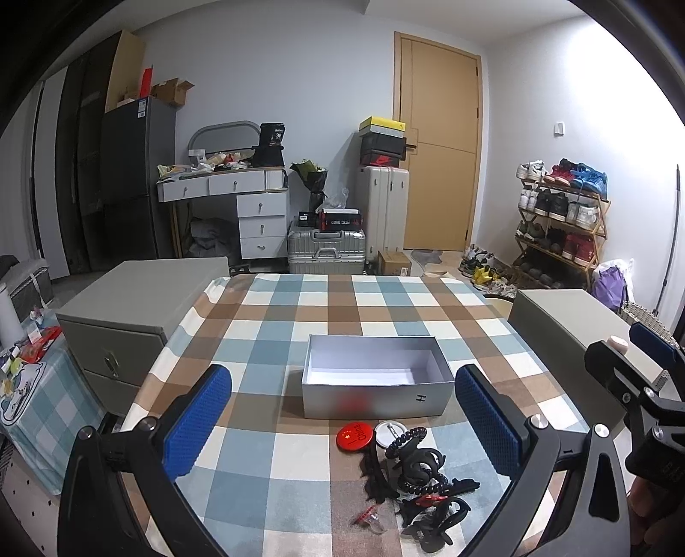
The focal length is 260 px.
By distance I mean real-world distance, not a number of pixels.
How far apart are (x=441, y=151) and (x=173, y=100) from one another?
7.658 ft

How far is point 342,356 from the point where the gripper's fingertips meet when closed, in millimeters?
247

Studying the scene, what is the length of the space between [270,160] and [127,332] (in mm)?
1511

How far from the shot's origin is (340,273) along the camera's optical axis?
1.613m

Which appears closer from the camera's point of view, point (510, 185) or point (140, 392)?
point (140, 392)

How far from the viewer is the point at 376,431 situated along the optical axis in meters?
0.279

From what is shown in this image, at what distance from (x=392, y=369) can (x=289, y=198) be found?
1722 millimetres

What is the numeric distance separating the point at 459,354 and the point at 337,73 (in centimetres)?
222.9

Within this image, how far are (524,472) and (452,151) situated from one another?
8.326 feet

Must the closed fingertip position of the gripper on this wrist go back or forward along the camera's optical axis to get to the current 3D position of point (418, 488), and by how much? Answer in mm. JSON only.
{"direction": "forward", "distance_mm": 60}

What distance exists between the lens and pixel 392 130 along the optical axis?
5.048 feet

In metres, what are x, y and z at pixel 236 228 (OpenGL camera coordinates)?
(-0.830, 0.504, -1.899)

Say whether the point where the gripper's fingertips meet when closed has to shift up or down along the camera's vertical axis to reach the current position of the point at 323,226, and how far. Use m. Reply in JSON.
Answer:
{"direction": "up", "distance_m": 0.425}

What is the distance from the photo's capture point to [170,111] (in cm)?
140.3

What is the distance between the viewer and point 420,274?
72.24 inches

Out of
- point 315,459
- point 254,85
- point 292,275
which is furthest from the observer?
point 254,85

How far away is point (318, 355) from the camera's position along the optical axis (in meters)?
0.373

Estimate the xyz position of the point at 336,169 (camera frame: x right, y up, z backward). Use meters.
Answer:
(-0.054, 1.003, -1.976)

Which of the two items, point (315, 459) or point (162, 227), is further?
point (162, 227)

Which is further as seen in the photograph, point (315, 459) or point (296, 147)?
point (296, 147)

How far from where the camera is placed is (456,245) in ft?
7.956

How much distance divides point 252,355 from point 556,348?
0.591 meters

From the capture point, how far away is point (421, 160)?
6.628 feet

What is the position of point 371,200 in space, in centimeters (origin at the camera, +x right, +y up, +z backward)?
(18.5, 60.1, -163.6)

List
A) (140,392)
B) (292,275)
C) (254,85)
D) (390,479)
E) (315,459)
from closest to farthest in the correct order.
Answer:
1. (390,479)
2. (315,459)
3. (140,392)
4. (292,275)
5. (254,85)

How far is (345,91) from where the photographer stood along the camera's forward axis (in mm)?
1670

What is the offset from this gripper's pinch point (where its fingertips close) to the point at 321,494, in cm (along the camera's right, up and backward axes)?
(-2.2, -16.6, -7.6)
